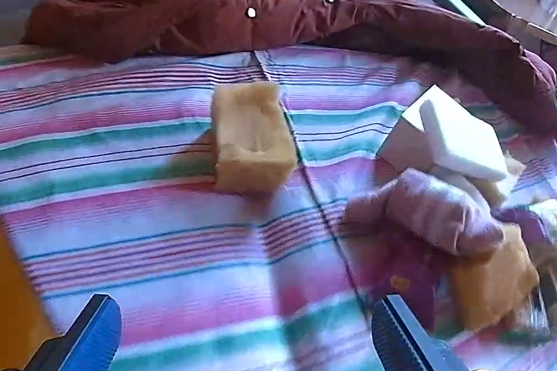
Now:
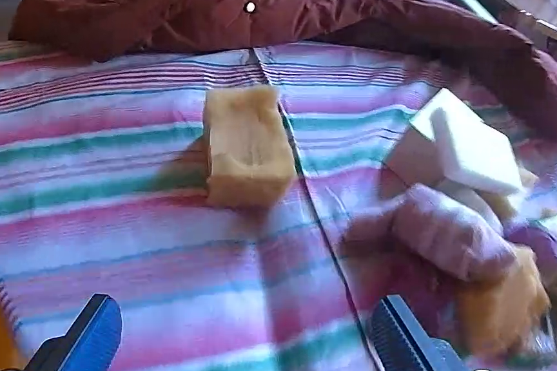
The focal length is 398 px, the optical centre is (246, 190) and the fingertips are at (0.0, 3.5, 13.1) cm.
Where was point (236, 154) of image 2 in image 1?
[241, 143]
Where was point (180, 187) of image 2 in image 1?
[189, 175]
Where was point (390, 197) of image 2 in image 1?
[384, 183]
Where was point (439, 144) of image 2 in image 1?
[428, 133]
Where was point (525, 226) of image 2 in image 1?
[513, 208]
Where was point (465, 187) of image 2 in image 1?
[454, 173]
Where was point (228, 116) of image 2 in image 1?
[233, 109]
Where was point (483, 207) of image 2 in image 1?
[471, 189]
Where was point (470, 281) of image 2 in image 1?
[460, 256]
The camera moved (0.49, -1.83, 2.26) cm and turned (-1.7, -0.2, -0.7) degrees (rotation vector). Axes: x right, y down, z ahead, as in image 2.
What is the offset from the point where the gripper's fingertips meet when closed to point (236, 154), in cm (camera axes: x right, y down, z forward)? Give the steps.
Match in image 1: (241, 143)
Lens distortion: small
With the camera's turn undone = (241, 143) rotated by (1.7, 0.2, 0.7) degrees = (243, 131)
Shift in y = 131 − 154 = -23 px
Pixels from centre = 131 − 190 = -59 px
Depth = (focal length × move down − pixels from centre × move ahead) / shift = (398 × (-1.83) − (-59) × 2.26) / (-23) = (-728.34 − (-133.34)) / (-23) = -595 / (-23) = 25.9 cm
Right of the camera = (x − centre x) × depth / focal length = (236 − 246) × 25.9 / 398 = -0.7 cm
Down from the camera = (y − centre y) × depth / focal length = (154 − 190) × 25.9 / 398 = -2.3 cm
Offset = (right, down, depth) − fingertips = (-0.7, -2.3, 25.9) − (0.0, 3.5, 13.1) = (-0.7, -5.8, 12.8) cm
Would the fingertips close on that exact spot? no
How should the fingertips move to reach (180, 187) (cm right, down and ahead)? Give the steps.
Match in image 1: (189, 175)
Lens distortion: small
With the camera's turn undone = (189, 175) rotated by (1.7, 0.2, 0.7) degrees = (191, 162)
Shift in y = 162 − 187 = -25 px
Pixels from centre = 162 − 190 = -28 px
Depth = (focal length × move down − pixels from centre × move ahead) / shift = (398 × (-1.83) − (-28) × 2.26) / (-25) = (-728.34 − (-63.28)) / (-25) = -665.06 / (-25) = 26.6 cm
Right of the camera = (x − centre x) × depth / focal length = (180 − 246) × 26.6 / 398 = -4.4 cm
Down from the camera = (y − centre y) × depth / focal length = (187 − 190) × 26.6 / 398 = -0.2 cm
Offset = (right, down, depth) − fingertips = (-4.4, -0.2, 26.6) − (0.0, 3.5, 13.1) = (-4.4, -3.7, 13.5) cm
Would the fingertips close on that exact spot? no
